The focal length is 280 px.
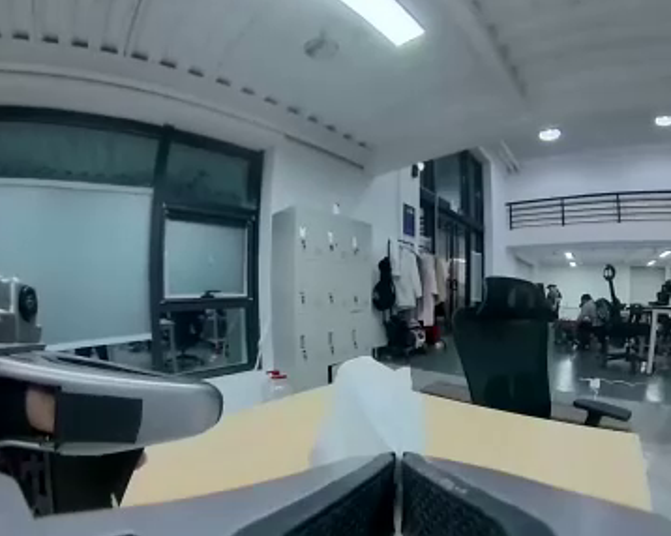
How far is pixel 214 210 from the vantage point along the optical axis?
264.2 cm

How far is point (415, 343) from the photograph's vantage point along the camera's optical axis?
3346mm

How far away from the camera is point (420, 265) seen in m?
3.529

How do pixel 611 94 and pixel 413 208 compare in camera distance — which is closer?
pixel 611 94

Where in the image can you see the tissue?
[368, 403]

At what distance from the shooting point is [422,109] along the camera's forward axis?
2.532 m

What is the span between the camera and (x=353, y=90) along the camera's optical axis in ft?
7.822

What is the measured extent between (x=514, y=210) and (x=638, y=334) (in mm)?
2745

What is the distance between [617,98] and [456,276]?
353.1 cm

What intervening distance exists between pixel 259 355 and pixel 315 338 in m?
0.715

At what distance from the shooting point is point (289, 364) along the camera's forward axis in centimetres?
234.0

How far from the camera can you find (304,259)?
2364mm

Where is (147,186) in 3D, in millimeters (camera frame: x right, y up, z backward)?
(-1619, 726, -2336)

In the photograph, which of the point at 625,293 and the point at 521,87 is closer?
the point at 521,87

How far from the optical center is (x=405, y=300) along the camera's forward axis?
10.804 ft

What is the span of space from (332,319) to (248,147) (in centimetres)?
192.0

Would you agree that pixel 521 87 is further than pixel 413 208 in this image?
No

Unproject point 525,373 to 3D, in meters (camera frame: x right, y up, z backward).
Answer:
(0.735, -0.402, -0.896)
